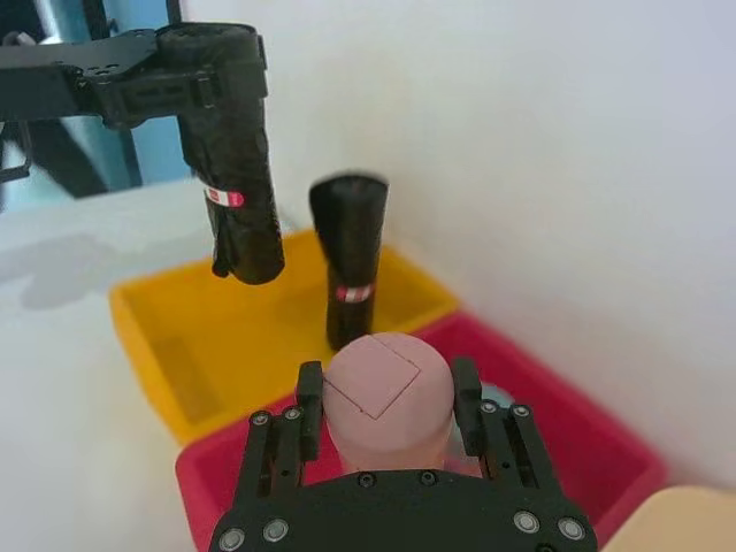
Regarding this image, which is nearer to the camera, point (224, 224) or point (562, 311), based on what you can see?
point (224, 224)

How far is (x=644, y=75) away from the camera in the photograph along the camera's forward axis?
0.23m

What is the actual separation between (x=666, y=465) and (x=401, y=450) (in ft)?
0.79

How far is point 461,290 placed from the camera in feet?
1.31

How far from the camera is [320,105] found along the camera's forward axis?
486 millimetres

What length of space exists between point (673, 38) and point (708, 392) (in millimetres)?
194

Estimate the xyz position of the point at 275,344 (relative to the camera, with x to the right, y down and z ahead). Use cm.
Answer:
(-8.9, 6.5, 43.0)

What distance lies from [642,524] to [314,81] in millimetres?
467

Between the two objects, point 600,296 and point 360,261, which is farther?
point 360,261

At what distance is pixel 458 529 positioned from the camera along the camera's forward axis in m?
0.10

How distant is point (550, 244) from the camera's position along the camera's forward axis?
313 millimetres

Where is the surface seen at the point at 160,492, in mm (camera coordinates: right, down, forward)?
(-144, 150, 310)

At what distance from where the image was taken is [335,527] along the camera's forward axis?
9.9cm

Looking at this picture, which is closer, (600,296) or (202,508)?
(202,508)

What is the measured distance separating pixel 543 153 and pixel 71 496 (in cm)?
39.2

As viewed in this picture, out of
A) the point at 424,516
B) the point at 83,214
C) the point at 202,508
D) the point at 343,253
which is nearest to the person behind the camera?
the point at 424,516

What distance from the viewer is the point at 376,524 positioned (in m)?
0.10

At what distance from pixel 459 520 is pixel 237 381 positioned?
324mm

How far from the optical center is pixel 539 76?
281 millimetres

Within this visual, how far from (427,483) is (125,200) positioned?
66.8cm

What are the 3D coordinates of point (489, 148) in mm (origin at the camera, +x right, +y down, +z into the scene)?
(88, -93, 330)

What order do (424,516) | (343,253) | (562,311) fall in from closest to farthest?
(424,516) < (562,311) < (343,253)

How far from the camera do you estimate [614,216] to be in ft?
0.89
